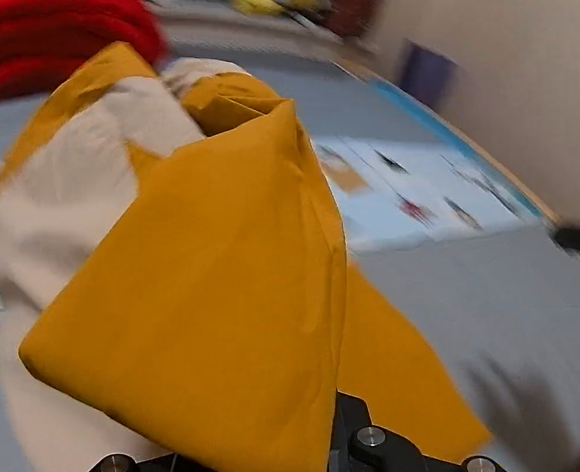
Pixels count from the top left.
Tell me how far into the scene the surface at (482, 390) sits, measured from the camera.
0.338 m
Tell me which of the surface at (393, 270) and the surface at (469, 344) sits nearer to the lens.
the surface at (469, 344)
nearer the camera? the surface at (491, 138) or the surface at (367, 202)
the surface at (367, 202)
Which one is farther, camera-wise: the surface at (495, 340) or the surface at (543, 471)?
the surface at (495, 340)
